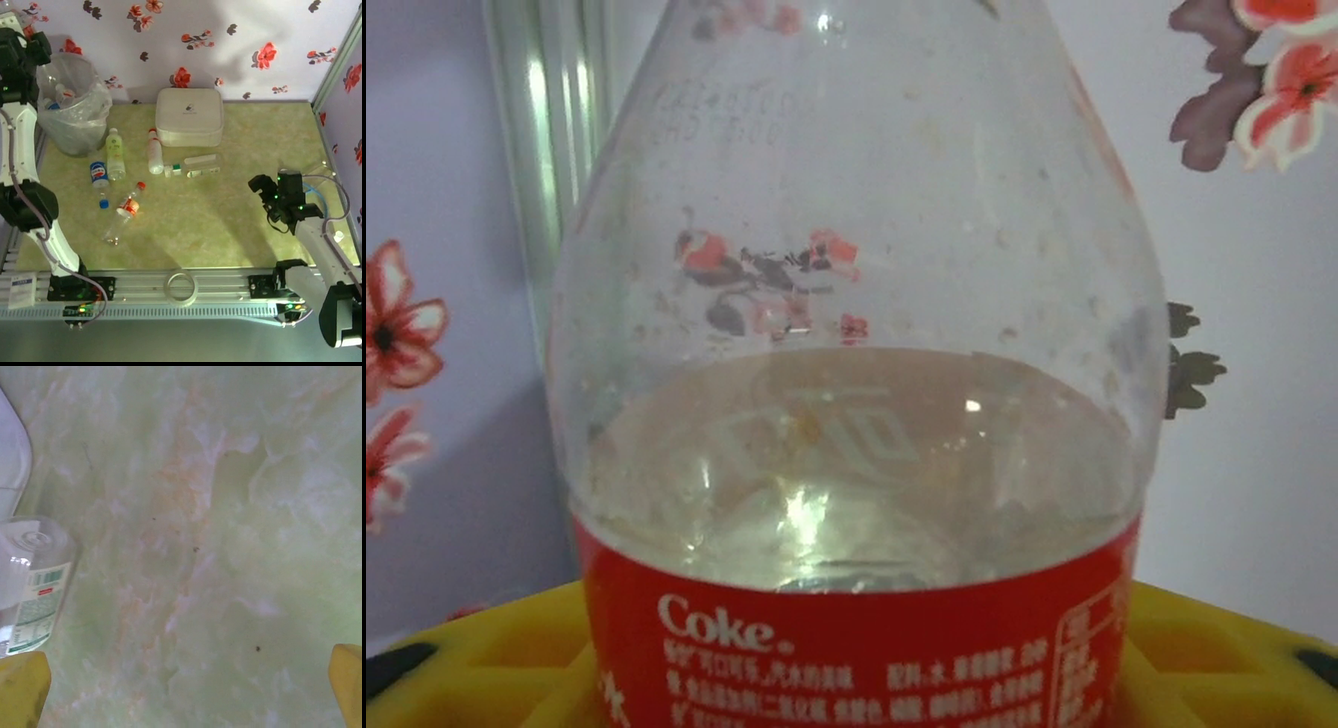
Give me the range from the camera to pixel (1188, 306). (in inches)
roughly 11.3 in
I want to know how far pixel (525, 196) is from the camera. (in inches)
roughly 11.7 in
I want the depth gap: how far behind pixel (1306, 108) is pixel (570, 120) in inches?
roughly 1.8 in
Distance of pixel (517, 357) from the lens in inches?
roughly 12.9 in
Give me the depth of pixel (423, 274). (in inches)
roughly 10.2 in
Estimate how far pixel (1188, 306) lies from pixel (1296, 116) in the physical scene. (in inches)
roughly 3.5 in
